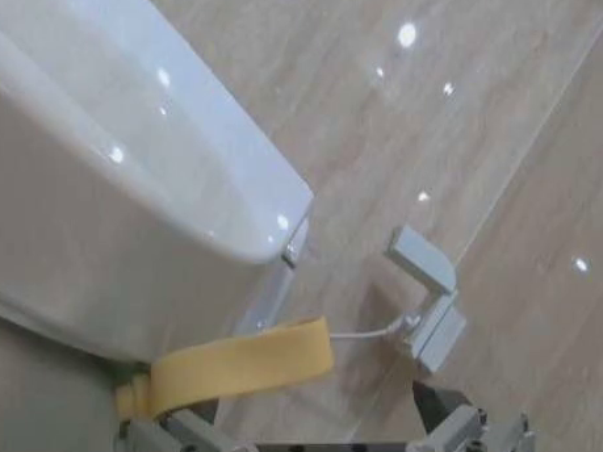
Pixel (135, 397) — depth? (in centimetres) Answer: 18.8 centimetres.
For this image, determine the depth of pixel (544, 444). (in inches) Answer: 17.0 inches.
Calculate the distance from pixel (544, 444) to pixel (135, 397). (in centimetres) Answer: 42.3 centimetres.
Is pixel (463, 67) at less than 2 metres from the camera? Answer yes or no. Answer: Yes.
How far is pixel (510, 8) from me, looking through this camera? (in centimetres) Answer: 95.4 centimetres.
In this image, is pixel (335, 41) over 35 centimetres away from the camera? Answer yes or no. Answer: Yes.
